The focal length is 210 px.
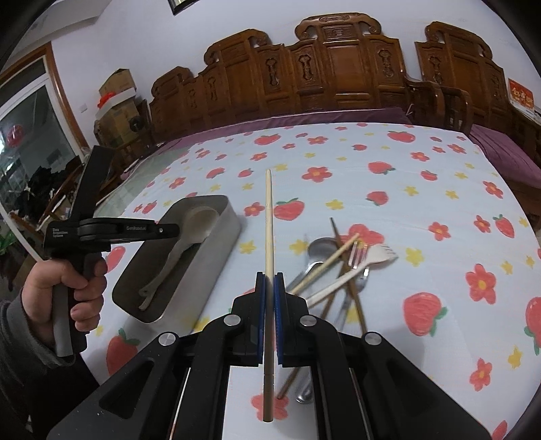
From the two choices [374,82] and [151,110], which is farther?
[151,110]

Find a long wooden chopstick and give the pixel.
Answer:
(269, 237)

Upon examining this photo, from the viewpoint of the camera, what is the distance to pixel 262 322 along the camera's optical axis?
0.268ft

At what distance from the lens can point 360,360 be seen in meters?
0.061

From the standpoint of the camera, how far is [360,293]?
19.8 centimetres

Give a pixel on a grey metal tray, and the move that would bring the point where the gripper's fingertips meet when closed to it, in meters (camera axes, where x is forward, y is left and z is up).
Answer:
[216, 250], offset (0.131, 0.068, 0.008)

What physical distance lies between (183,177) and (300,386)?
1.878ft

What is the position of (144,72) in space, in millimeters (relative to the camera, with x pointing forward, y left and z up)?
(1320, 1208, 1507)

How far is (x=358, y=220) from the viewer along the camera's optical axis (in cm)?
27.1

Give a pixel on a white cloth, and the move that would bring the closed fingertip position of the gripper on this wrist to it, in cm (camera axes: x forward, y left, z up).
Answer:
(389, 203), offset (14.6, -18.0, 7.4)

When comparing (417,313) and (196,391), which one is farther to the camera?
(417,313)

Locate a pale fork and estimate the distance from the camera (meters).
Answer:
(375,259), 0.199 meters

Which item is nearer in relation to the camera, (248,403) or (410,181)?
(248,403)

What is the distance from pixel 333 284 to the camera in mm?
205

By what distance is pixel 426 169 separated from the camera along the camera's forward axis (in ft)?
1.012

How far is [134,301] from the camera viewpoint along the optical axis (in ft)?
0.814

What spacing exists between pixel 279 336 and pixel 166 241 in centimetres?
30.0

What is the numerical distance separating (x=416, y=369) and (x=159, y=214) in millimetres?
510

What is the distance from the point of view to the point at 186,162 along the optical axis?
0.644 meters

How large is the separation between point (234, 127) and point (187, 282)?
4.174 feet

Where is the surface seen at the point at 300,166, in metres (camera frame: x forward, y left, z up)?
(0.415, -0.065, 0.129)
